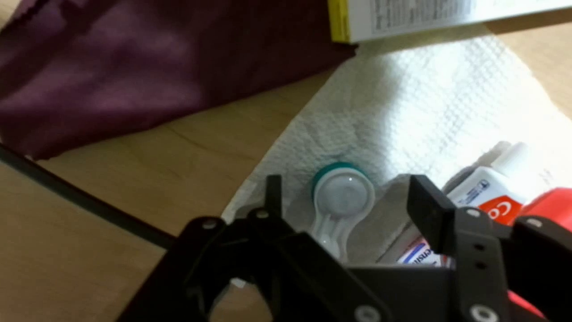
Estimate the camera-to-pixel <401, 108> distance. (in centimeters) Roughly 15.8 cm
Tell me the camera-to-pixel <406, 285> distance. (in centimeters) Roughly 8.9 cm
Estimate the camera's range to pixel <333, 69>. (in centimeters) Roughly 15.1 cm
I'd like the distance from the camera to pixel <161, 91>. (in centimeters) Roughly 15.3 cm
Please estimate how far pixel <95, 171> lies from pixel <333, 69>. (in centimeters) Roughly 13.0 cm
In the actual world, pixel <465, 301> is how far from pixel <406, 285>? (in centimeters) Roughly 1.8 cm
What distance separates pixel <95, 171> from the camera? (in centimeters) Roughly 16.9 cm
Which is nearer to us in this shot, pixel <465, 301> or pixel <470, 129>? Pixel <465, 301>
